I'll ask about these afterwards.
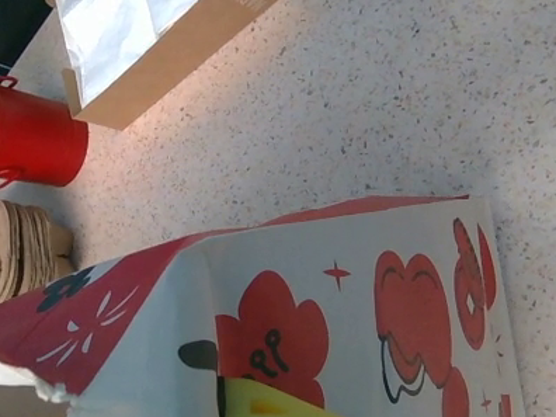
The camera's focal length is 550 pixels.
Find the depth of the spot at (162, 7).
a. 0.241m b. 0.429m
b. 0.429m
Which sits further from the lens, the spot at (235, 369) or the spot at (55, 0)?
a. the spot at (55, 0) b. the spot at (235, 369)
a. the spot at (55, 0)
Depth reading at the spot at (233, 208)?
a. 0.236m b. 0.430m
b. 0.430m
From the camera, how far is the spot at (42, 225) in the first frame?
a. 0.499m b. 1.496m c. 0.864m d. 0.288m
a. 0.499m
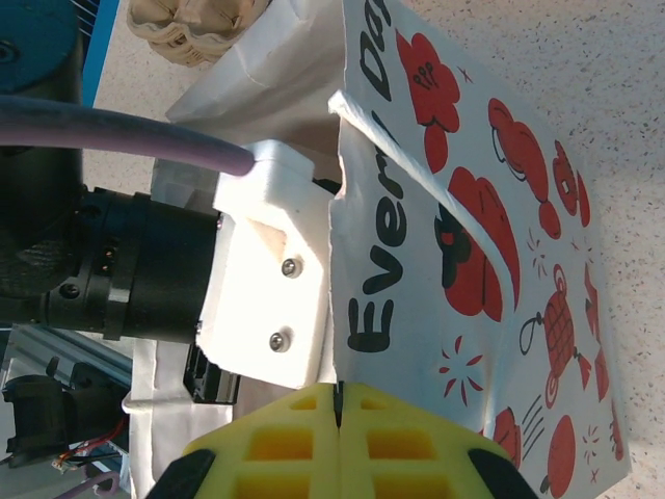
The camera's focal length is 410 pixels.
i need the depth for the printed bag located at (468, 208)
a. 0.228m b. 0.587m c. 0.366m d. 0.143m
d. 0.143m
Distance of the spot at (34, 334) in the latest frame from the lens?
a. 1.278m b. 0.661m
b. 0.661m
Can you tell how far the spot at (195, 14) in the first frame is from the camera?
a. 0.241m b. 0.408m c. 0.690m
b. 0.408m
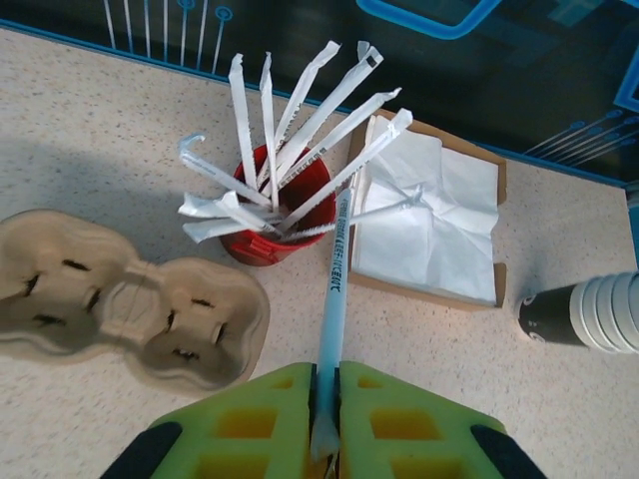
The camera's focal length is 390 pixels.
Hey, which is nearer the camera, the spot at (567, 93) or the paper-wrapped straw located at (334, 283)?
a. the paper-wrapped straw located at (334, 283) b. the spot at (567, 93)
a. the paper-wrapped straw located at (334, 283)
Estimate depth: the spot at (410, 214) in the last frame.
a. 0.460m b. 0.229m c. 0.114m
a. 0.460m
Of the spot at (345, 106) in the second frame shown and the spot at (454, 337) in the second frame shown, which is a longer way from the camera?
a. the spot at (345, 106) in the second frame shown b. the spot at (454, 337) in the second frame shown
b. the spot at (454, 337) in the second frame shown
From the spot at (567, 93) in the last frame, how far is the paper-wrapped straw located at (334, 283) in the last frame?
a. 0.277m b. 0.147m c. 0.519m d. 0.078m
c. 0.519m
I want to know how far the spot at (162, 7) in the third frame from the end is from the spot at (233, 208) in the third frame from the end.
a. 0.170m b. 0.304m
a. 0.170m
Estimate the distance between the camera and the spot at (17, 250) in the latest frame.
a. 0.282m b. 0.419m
a. 0.282m
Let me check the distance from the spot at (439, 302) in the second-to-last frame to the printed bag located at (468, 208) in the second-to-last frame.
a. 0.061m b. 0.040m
b. 0.040m
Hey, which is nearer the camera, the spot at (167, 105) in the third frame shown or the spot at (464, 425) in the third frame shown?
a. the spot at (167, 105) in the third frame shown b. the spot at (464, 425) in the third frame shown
b. the spot at (464, 425) in the third frame shown
